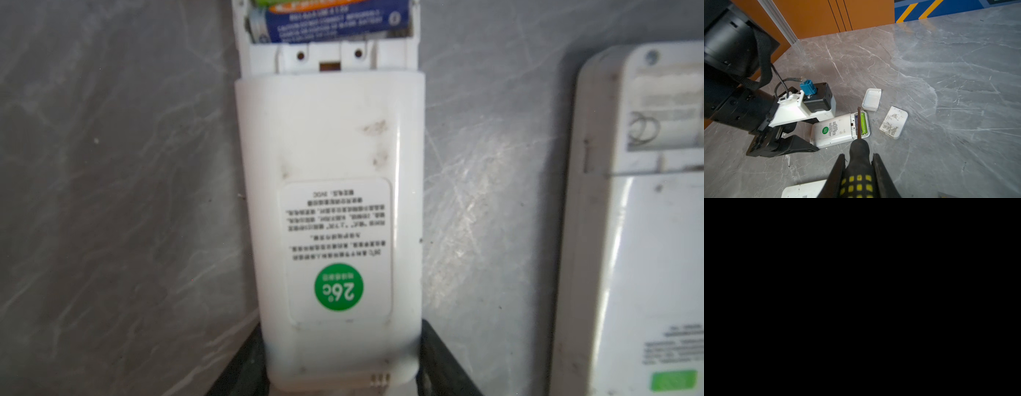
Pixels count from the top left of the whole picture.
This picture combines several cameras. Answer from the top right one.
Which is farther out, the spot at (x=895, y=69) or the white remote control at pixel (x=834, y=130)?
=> the spot at (x=895, y=69)
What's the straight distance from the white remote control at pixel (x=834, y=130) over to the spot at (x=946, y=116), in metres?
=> approx. 0.214 metres
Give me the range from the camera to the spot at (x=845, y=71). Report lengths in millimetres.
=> approx. 370 millimetres
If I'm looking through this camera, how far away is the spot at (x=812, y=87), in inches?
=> approx. 5.6 inches
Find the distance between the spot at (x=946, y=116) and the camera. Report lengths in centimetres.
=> approx. 20.2 centimetres
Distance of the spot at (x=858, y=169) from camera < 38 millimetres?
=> nope
